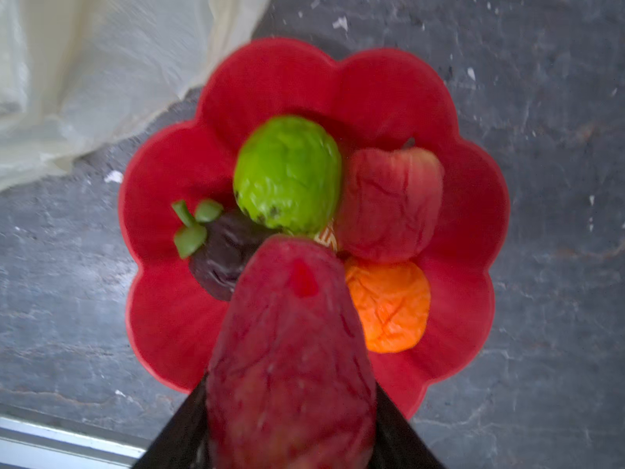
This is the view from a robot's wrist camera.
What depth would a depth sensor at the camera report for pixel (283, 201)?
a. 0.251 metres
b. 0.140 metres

b

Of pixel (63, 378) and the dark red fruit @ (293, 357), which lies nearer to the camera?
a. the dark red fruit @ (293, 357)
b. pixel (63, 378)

a

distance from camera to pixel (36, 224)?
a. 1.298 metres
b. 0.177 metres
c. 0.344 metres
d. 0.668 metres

b

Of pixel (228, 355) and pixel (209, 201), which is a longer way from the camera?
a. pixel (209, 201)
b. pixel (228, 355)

a

